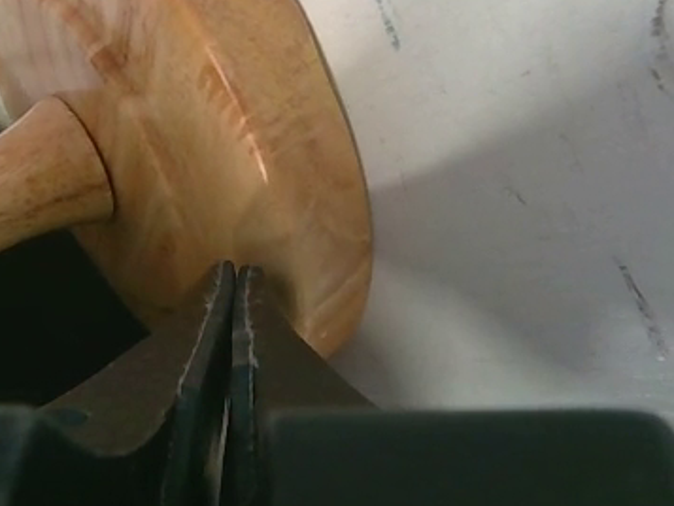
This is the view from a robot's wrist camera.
Between the spot at pixel 506,210 and the spot at pixel 223,210, the lens is nearest to the spot at pixel 506,210.
The photo places the spot at pixel 218,202 at a depth of 14.6 cm.
The actual distance between the spot at pixel 401,150 and the spot at pixel 218,202 is close to 3.8 cm.
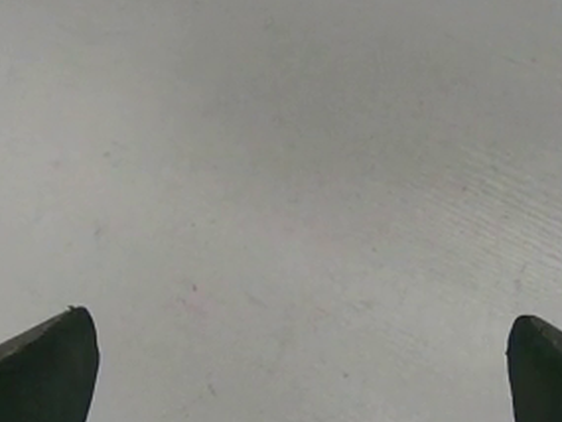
The photo places the spot at pixel 36,180 at a depth of 46.6 cm.
The actual distance between the spot at pixel 231,241 and the spot at pixel 36,180 is close to 12.7 cm.
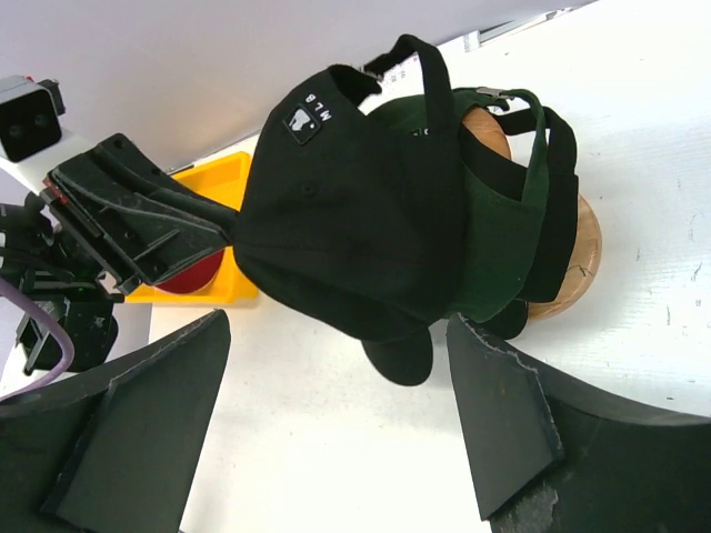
The photo places the spot at pixel 266,245 at a depth of 26.1 cm.
The actual distance between the spot at pixel 492,150 and the spot at pixel 266,245 is close to 14.8 cm.
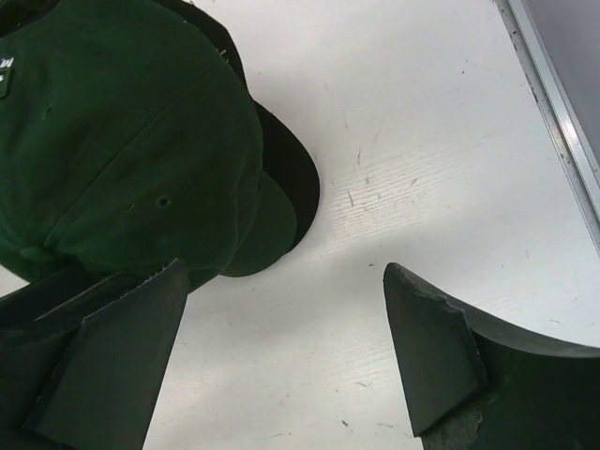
The photo places the spot at pixel 509,156 at a depth of 33.8 cm.
The actual distance between the spot at pixel 584,102 and the spot at pixel 509,156 is close to 8.2 cm.
